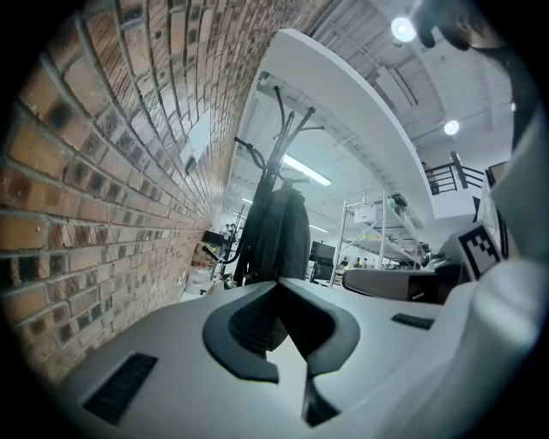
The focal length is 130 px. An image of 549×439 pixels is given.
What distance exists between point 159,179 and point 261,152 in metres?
2.342

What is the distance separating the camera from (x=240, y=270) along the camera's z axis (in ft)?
1.145

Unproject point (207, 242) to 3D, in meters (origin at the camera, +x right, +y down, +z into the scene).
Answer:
(-1.322, 0.456, 2.339)

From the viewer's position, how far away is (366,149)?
1.609 m

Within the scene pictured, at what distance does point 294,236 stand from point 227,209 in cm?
391.4

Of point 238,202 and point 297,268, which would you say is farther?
point 238,202

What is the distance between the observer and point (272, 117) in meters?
1.609

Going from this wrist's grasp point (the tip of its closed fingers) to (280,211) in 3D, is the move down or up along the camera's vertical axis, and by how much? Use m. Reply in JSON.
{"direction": "up", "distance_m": 0.070}

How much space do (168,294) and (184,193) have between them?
3.137 feet

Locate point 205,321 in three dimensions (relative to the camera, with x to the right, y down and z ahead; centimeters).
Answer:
(-3.4, 5.1, 5.0)

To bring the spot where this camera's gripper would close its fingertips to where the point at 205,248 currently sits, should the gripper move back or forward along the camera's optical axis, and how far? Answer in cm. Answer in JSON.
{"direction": "forward", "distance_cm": 27.2}

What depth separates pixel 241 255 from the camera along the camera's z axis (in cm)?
36.8

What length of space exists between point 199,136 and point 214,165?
627 millimetres

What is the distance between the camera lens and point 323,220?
159.25 inches

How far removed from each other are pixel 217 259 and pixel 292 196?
28.8 centimetres

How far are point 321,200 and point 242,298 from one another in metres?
3.826

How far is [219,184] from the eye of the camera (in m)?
2.036

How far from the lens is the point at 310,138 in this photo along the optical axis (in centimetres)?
180.3

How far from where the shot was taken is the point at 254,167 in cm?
292.8

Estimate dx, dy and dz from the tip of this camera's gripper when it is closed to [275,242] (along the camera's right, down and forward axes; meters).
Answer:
(-0.006, -0.005, 0.157)

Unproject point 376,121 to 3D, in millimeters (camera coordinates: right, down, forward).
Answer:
(1203, -1165, 1083)

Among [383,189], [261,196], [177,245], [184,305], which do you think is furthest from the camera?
[383,189]

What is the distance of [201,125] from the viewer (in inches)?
20.98

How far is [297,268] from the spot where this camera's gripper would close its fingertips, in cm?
15.9

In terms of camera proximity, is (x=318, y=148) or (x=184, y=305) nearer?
(x=184, y=305)

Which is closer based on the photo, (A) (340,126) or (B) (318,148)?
(A) (340,126)

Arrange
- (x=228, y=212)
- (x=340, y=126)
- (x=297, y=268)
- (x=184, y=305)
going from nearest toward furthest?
(x=184, y=305)
(x=297, y=268)
(x=340, y=126)
(x=228, y=212)
